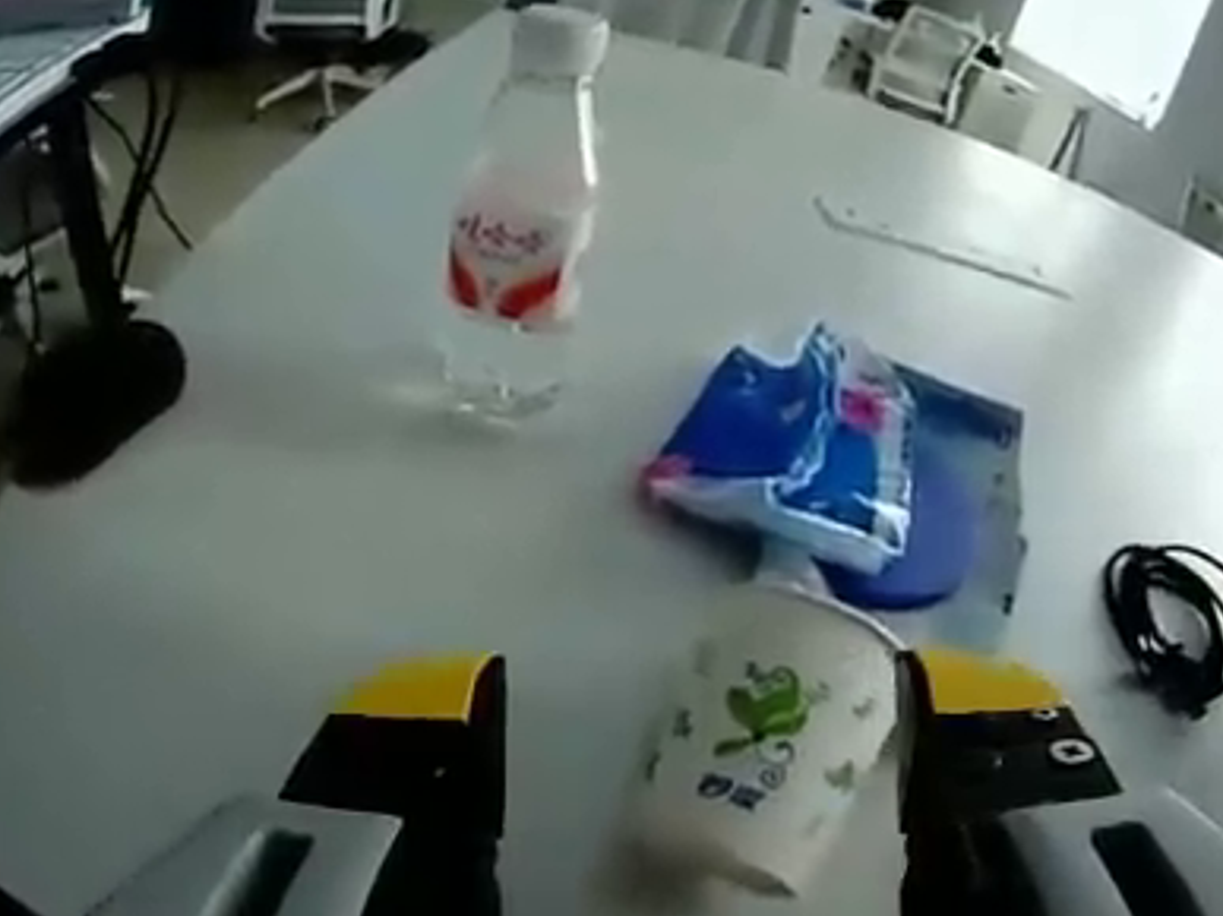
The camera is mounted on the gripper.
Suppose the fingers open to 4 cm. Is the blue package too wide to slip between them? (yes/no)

yes

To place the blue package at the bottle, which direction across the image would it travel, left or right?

left

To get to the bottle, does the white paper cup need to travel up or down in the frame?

up

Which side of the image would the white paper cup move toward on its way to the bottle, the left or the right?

left

